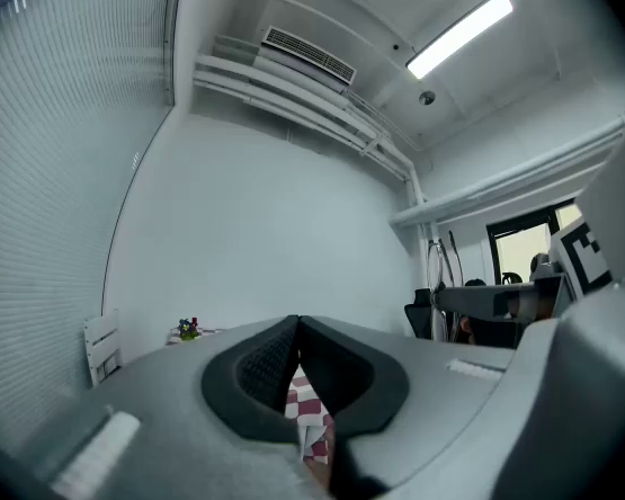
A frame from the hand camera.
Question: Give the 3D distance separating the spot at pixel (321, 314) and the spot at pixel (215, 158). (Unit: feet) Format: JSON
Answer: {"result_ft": 5.5}

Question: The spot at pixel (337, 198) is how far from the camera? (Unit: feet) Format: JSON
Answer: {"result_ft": 6.0}

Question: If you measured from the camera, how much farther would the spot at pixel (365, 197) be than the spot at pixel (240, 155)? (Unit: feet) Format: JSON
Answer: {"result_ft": 2.5}

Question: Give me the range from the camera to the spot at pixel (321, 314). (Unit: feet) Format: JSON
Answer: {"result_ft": 4.9}

